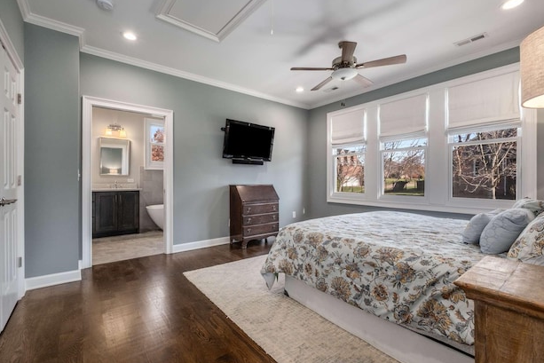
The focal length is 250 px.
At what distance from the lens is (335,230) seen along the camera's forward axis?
212 centimetres

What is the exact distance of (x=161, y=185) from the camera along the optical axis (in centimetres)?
566

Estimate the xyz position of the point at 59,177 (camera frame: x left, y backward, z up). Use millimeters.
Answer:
(2298, -2661, 38)

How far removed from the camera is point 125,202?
4.91 meters

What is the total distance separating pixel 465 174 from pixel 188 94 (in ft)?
14.1

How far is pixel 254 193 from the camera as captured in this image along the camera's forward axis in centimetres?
439

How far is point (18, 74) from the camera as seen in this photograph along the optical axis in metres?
2.34

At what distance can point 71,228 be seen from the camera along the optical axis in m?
2.72

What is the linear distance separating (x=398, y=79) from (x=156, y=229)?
5520mm

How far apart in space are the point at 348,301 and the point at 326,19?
8.79 ft

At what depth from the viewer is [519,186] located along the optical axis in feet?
10.2

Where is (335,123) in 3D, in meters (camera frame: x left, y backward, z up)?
(-1.30, -5.21, 1.20)

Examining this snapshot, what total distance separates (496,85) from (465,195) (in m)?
1.47

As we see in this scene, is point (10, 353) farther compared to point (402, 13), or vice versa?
point (402, 13)

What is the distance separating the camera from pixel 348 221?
8.30 feet

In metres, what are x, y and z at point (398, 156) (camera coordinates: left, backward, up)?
(-2.16, -4.34, 0.43)

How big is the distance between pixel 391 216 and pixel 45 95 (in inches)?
157

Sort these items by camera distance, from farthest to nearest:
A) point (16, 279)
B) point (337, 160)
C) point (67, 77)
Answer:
point (337, 160)
point (67, 77)
point (16, 279)

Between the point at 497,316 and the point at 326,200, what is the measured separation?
4.72 metres

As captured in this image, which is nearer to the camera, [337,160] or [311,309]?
[311,309]

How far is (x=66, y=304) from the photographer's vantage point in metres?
2.23

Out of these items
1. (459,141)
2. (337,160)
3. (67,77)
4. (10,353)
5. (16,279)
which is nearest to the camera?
(10,353)
